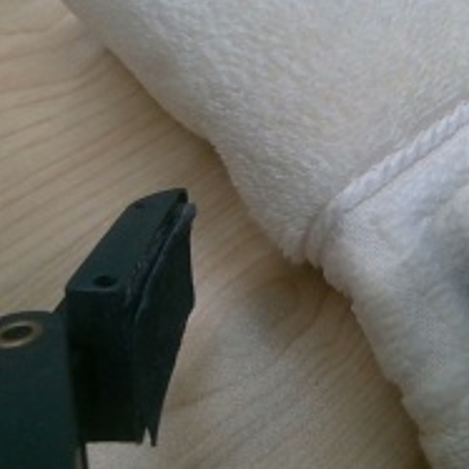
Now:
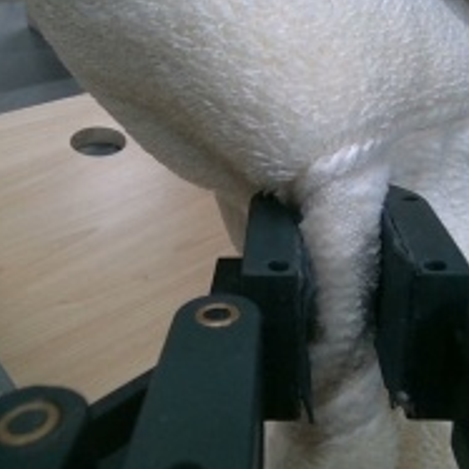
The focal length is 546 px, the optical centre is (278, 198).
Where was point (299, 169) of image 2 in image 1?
moved
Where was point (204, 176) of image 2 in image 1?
moved
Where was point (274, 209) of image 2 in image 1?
on the gripper
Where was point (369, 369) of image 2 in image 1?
moved
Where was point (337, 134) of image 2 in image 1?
moved
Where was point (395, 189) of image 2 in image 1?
moved
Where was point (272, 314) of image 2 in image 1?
on the gripper
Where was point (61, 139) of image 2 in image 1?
out of view
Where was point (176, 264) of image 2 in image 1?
out of view
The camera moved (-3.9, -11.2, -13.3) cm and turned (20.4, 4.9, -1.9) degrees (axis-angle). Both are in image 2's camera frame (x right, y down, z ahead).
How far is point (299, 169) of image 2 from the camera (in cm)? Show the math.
Match in image 1: it moved, so can't triangulate
Depth: about 9.7 cm
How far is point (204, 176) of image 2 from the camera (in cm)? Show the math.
Match in image 1: it moved, so can't triangulate
Depth: about 11.5 cm
